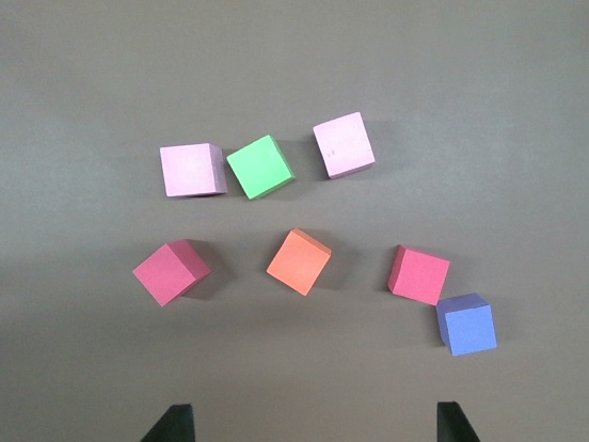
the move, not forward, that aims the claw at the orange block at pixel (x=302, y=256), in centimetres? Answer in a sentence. I'd say 3.8 cm left and 2.0 cm up.
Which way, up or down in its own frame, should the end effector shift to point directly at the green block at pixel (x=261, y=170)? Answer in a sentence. In the gripper frame, the vertical direction toward the green block at pixel (x=261, y=170) is up.
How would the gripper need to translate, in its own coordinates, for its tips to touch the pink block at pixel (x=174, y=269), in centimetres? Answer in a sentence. 20.3 cm left, 0.3 cm up and 36.8 cm forward to get there.
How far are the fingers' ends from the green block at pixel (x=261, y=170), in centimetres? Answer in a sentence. The green block at pixel (x=261, y=170) is 39.2 cm away.
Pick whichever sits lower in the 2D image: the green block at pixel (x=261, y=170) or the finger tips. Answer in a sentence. The finger tips are lower in the 2D image.
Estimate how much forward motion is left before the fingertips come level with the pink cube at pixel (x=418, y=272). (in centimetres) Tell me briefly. Approx. 35.9 cm.
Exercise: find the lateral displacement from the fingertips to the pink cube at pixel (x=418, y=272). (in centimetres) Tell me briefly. Something like 10.8 cm right.
